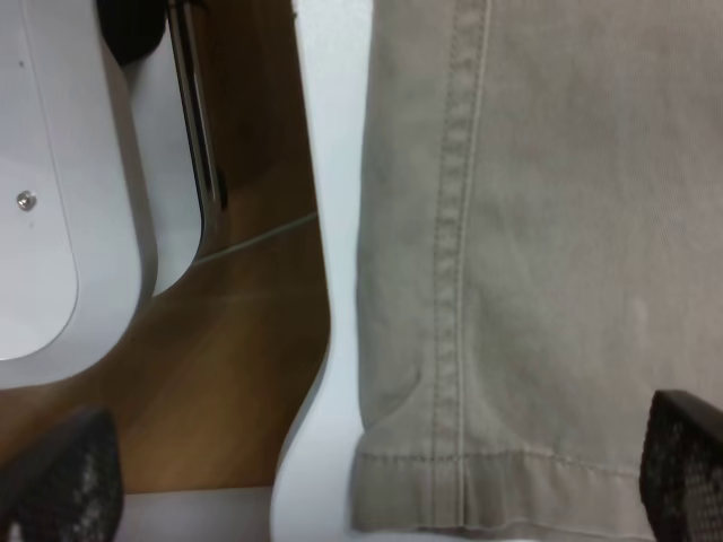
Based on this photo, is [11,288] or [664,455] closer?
[664,455]

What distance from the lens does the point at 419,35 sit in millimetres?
172

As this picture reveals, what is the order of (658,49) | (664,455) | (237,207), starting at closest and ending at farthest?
(664,455) < (658,49) < (237,207)

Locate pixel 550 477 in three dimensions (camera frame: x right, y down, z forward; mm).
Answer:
(54, 59, 199)

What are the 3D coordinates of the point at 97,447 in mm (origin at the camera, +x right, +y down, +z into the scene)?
(-40, 26, 103)

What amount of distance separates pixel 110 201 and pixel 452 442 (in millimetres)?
242

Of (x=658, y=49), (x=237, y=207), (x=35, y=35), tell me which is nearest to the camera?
(x=658, y=49)

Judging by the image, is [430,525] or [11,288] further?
[11,288]

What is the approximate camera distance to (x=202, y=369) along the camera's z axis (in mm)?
893

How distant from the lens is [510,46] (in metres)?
0.174

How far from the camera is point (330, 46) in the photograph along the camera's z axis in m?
0.174

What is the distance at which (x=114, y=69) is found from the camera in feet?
1.205

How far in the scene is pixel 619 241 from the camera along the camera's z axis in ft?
0.611

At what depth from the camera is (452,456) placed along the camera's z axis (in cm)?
19.6

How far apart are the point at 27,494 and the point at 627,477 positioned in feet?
0.553

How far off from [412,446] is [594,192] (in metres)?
0.086

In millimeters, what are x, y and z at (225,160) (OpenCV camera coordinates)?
(-168, -134, 833)

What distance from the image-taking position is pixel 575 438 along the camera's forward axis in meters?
0.197

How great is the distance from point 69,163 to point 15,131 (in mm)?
28

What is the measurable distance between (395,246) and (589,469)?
8.6 cm

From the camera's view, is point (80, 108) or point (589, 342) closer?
point (589, 342)

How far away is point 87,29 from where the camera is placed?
33.9 cm

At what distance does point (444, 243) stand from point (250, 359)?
0.738 metres
